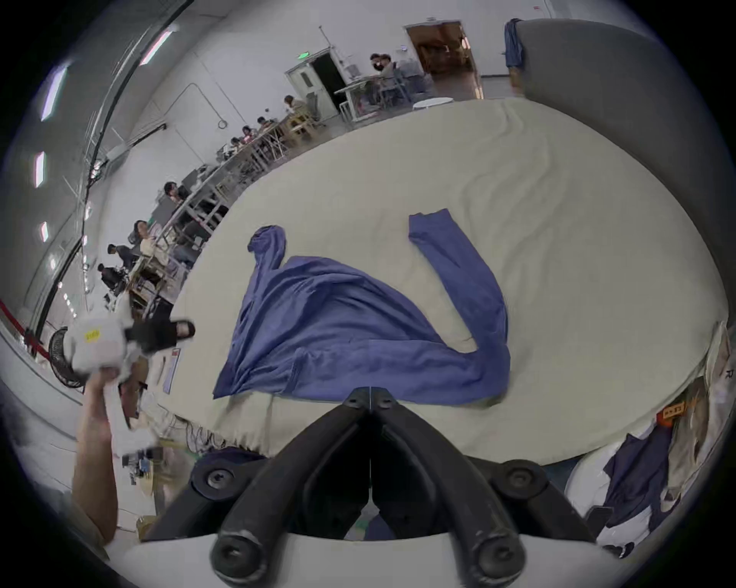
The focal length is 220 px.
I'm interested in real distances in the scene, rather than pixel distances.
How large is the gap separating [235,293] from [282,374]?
0.35 metres

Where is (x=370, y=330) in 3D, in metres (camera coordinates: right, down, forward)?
(0.004, 0.054, 0.320)

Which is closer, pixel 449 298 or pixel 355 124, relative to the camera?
pixel 449 298

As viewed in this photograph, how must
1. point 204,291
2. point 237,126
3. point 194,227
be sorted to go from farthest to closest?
point 237,126, point 194,227, point 204,291

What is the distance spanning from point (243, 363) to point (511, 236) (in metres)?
0.53

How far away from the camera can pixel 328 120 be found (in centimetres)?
477.2

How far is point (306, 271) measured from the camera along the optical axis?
44.0 centimetres

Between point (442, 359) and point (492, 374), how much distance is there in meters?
0.07

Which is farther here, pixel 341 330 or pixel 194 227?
pixel 194 227

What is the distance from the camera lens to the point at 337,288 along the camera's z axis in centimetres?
37.8

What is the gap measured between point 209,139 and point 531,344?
9217 mm

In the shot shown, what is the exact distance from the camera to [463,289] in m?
0.29

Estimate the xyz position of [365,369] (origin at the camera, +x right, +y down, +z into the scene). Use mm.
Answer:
(-4, 105, 290)

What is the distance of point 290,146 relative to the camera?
4236 millimetres

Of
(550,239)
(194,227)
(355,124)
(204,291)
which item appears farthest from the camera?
(355,124)

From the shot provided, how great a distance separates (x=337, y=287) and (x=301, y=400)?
19.8cm

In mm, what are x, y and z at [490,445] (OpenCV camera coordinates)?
(139, 171, 182)

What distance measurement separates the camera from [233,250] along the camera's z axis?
2.402 feet

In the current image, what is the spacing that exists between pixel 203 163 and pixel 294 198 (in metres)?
8.94

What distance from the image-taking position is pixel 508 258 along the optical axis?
29.1 cm

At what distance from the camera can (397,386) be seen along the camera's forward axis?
0.26 metres

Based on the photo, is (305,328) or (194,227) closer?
(305,328)

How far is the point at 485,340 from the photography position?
0.807 feet
